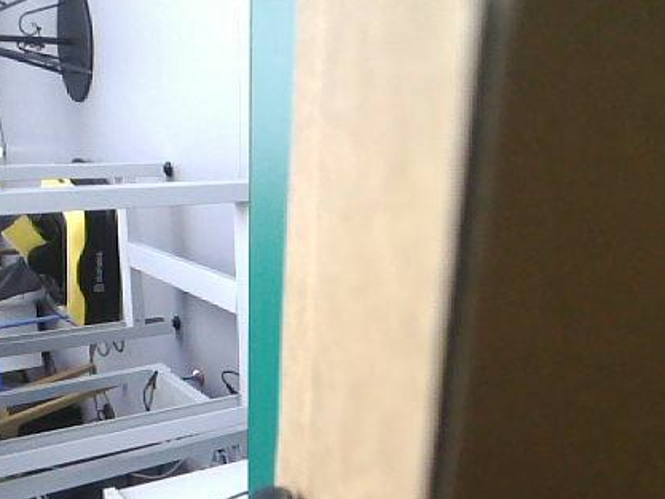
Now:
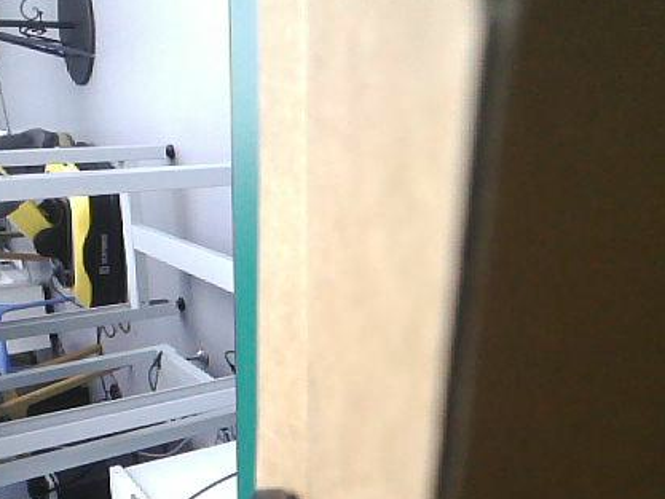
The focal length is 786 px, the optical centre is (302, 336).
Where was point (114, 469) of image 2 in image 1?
[107, 491]
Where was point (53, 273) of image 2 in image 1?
[47, 290]
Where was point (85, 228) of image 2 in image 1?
[80, 245]
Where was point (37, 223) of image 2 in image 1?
[31, 240]
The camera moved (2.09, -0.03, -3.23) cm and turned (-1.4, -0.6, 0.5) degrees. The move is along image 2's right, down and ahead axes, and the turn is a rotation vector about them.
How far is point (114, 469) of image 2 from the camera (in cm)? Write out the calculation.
In image 1: (107, 491)
Lens distortion: small
Without the rotation = (107, 491) rotated by (1.4, 0.6, -0.5) degrees = (118, 472)
Disparity in x = 118 - 114 = 4 px, too small to triangulate
Depth ≈ 174.8 cm
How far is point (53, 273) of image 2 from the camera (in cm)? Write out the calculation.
In image 1: (47, 290)
Lens distortion: small
Without the rotation = (47, 290) rotated by (1.4, 0.6, -0.5) degrees = (55, 273)
Disparity in x = 55 - 53 = 2 px, too small to triangulate
Depth ≈ 354.0 cm
